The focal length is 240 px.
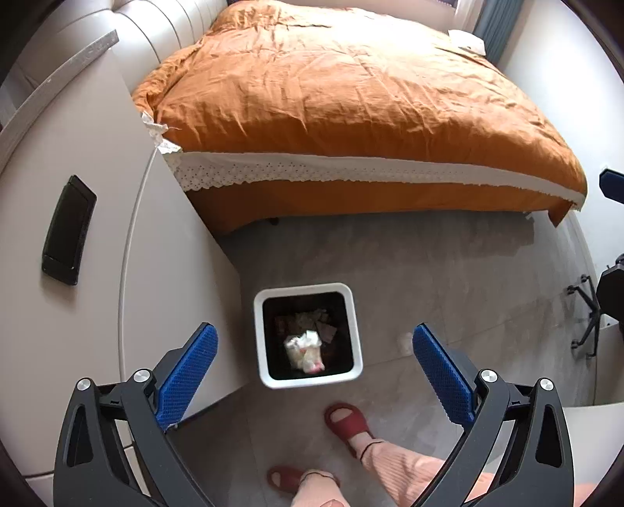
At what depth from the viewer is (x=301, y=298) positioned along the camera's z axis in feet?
1.752

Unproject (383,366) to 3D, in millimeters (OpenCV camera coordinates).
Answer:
(235, 349, 714)

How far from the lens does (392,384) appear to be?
0.690 meters

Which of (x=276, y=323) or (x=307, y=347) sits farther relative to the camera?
(x=276, y=323)

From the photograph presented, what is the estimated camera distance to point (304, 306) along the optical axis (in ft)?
2.039

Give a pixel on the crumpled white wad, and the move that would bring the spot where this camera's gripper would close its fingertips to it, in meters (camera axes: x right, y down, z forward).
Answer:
(304, 350), offset (-0.017, 0.182, 0.424)

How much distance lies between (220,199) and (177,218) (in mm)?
258

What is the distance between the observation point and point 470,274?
841 millimetres

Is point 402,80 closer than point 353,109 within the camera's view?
No

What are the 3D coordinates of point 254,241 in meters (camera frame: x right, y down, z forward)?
(-0.210, -0.071, 0.855)

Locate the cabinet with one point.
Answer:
(97, 218)

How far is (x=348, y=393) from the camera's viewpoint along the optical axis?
678mm

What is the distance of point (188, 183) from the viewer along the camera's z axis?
43.7 cm

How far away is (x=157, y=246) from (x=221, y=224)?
1.506 feet

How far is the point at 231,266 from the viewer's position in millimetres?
625

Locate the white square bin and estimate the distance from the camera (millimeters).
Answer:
[307, 291], 501 millimeters

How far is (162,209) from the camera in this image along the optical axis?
0.257 m

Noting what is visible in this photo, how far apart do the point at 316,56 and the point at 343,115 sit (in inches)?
12.40

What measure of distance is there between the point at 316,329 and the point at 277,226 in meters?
0.407

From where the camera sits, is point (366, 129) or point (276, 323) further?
point (276, 323)
